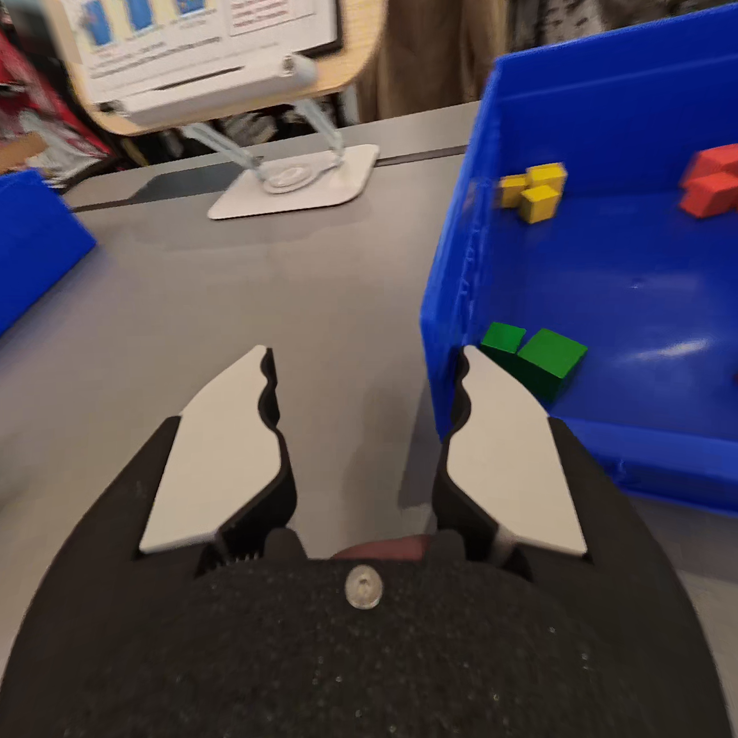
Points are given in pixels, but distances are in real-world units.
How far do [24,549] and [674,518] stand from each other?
1.181 feet

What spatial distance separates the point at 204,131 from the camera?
1.270 feet

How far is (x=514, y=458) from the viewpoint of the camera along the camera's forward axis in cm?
7.6

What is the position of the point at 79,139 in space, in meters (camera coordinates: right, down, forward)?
(-0.996, -0.793, 1.080)

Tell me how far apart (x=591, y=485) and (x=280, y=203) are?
0.449 m

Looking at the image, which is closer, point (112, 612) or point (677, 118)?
point (112, 612)

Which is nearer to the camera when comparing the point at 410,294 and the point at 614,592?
the point at 614,592

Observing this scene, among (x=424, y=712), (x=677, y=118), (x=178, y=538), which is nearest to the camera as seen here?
(x=424, y=712)

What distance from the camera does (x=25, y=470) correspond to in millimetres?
240

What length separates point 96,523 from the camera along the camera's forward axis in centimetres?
6.1

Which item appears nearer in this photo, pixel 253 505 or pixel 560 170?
pixel 253 505

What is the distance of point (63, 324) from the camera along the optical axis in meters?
0.359

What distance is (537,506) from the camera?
65 mm

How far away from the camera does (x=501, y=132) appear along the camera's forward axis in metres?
0.267

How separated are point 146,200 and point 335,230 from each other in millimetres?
435

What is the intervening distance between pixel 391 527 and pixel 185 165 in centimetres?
77.5

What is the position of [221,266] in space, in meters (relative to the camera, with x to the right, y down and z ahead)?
(-0.166, -0.117, 0.356)

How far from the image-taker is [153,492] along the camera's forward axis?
0.067 m

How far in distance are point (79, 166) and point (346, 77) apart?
1327 mm

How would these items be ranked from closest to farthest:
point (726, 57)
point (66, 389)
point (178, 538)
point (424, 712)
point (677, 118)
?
point (424, 712), point (178, 538), point (726, 57), point (677, 118), point (66, 389)

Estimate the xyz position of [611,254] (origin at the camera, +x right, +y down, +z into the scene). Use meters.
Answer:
(0.180, -0.085, 0.233)

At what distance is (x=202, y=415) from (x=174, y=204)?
0.571m

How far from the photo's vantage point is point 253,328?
27.9cm
